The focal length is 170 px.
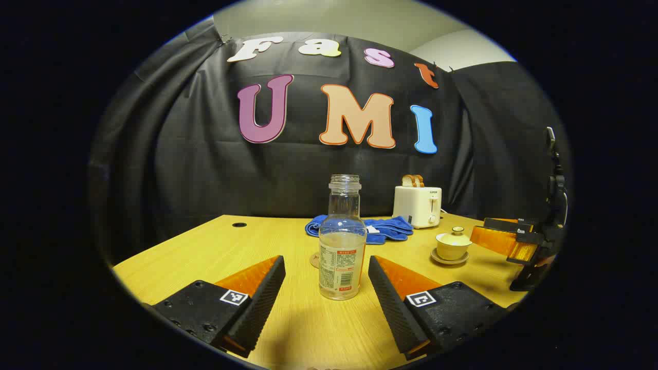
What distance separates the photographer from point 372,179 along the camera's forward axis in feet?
2.276

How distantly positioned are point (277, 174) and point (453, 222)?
78.7cm

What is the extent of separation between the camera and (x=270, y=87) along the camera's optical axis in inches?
22.19

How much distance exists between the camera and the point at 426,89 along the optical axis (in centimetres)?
68.6

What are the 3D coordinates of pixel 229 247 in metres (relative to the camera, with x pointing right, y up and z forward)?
(-0.247, -0.167, 0.331)

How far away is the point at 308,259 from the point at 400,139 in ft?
2.258

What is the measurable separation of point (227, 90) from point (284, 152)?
48.2 centimetres

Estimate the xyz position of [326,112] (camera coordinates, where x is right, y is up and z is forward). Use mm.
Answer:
(-8, 359, 618)

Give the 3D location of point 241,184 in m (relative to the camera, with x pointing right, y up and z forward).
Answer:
(-0.366, 0.020, 0.627)

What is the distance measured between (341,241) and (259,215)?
1.896ft

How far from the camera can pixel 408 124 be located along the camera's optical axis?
689 mm

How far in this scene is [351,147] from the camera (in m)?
0.662

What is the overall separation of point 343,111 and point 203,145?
644mm

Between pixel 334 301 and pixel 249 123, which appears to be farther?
pixel 249 123

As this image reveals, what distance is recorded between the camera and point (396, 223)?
497 millimetres

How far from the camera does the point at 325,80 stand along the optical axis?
1.937ft

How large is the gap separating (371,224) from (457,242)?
277 mm

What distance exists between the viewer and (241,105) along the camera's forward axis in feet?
1.858

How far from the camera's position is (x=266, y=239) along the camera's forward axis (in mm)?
422

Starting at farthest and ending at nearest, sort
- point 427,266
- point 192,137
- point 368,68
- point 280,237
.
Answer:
1. point 368,68
2. point 192,137
3. point 280,237
4. point 427,266

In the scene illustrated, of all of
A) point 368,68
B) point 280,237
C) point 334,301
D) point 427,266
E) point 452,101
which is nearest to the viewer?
point 334,301

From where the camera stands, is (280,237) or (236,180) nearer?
(280,237)

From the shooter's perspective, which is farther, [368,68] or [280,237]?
[368,68]
